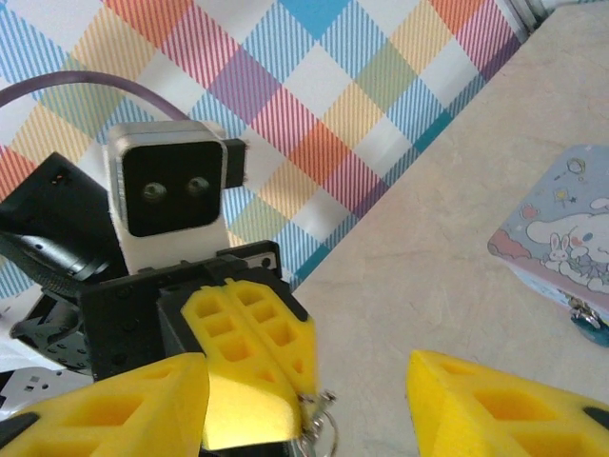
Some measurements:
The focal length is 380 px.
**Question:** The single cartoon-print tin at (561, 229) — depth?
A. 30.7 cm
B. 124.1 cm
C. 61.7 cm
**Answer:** A.

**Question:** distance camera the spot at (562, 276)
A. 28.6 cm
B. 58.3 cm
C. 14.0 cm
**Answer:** A.

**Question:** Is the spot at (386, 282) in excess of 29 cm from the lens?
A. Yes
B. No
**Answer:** A.

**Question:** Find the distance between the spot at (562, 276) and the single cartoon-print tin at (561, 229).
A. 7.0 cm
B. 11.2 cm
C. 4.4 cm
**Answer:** C.

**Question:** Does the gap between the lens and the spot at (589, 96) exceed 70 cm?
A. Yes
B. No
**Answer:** B.

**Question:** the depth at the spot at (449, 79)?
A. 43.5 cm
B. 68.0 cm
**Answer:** B.

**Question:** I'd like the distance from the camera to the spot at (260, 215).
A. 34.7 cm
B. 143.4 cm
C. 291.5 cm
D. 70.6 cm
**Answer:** D.

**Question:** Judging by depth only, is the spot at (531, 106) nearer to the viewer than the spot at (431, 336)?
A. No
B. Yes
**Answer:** A.

